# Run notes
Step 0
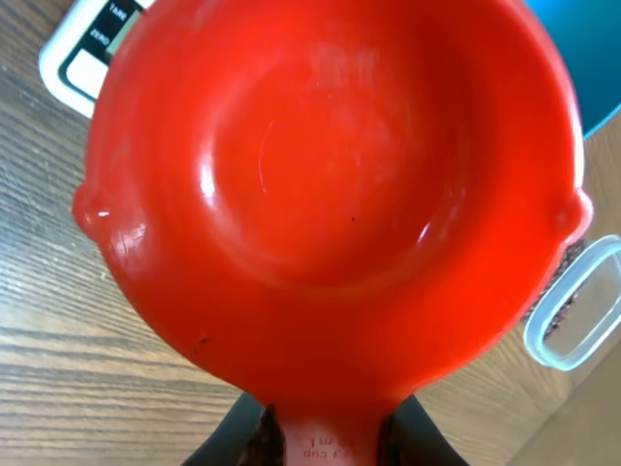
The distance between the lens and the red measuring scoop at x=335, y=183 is 3.7 in.
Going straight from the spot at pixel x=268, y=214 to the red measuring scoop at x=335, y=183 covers 0.6 in.
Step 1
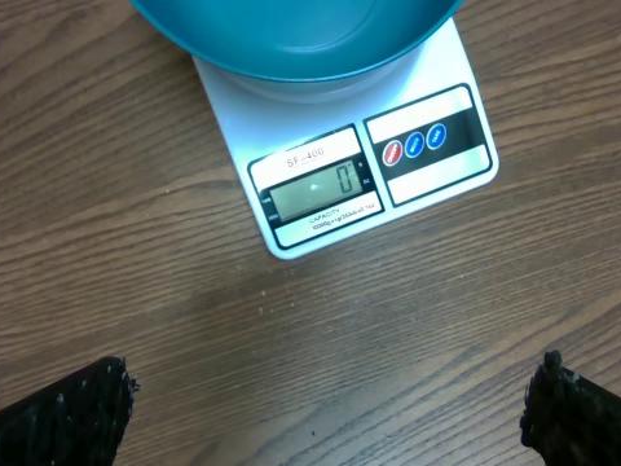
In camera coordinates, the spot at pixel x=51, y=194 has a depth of 10.6 in.
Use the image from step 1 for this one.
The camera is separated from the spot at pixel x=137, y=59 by 10.5 in.
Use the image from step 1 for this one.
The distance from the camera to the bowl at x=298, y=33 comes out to 9.8 in.
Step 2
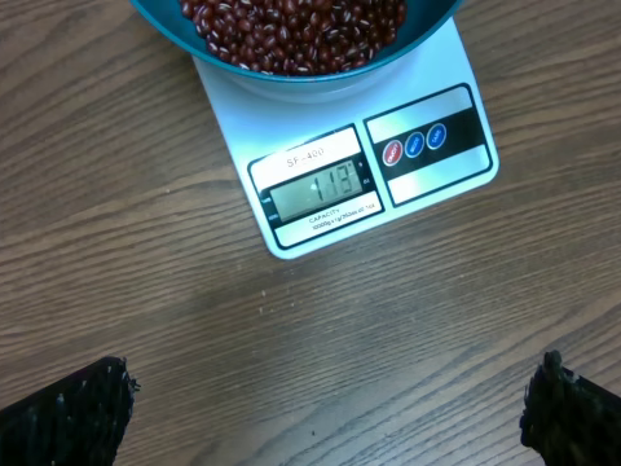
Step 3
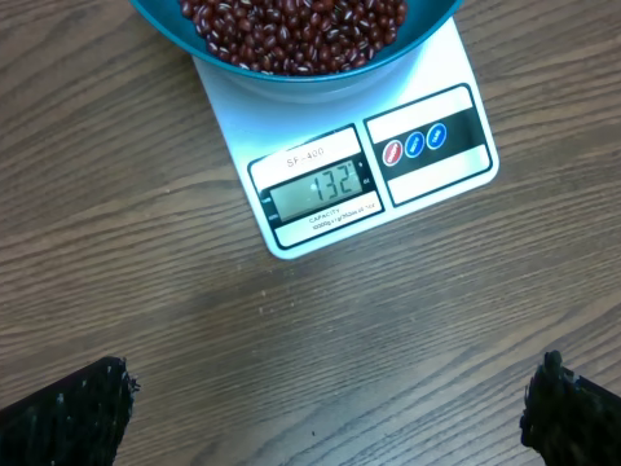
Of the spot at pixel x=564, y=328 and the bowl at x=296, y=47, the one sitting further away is the spot at pixel x=564, y=328.
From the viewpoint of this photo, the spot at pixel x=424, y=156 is 9.9 in away.
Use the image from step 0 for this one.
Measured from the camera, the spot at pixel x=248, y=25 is 3.3 in away.
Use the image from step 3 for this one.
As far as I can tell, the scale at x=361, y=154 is 9.8 in from the camera.
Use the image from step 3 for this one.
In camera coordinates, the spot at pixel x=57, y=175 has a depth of 10.6 in.
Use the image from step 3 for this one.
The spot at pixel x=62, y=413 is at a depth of 3.0 in.
